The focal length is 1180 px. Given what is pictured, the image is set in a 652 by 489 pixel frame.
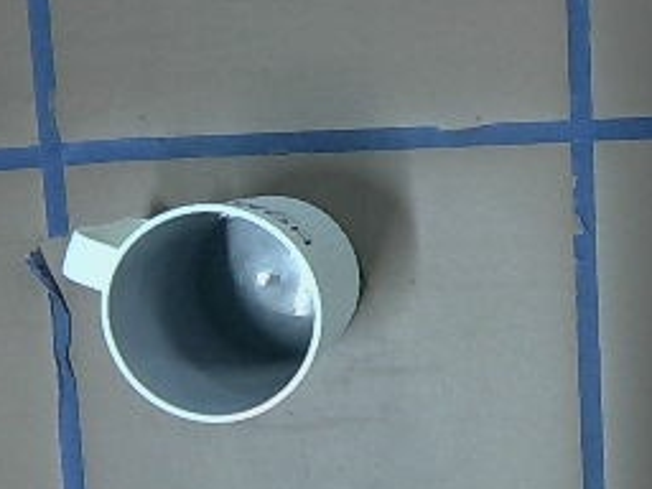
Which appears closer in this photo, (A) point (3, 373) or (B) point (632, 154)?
(B) point (632, 154)

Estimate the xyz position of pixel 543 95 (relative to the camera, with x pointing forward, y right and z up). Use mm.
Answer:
(515, 96, 66)

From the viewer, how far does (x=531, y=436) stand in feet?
1.751

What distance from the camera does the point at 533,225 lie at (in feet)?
1.714

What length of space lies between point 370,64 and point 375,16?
22mm

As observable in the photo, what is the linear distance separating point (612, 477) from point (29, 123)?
31.1 centimetres

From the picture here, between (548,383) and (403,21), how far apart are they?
17.5cm

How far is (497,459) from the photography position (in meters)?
0.538

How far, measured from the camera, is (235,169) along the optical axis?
1.800ft

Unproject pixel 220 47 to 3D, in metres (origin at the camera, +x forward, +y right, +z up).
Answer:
(0.543, -0.046, 0.089)

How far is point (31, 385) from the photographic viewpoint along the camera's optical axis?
0.580 meters

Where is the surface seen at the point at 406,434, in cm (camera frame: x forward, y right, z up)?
(54.6, 3.7, -8.7)

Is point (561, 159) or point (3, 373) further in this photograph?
point (3, 373)

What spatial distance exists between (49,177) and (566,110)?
0.237 m

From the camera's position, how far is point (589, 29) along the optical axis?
50.7 cm

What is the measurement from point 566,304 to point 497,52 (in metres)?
0.117

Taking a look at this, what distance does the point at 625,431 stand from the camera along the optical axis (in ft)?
1.720

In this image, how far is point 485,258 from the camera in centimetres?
52.9

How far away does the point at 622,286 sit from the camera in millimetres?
517

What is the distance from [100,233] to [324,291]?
127 millimetres
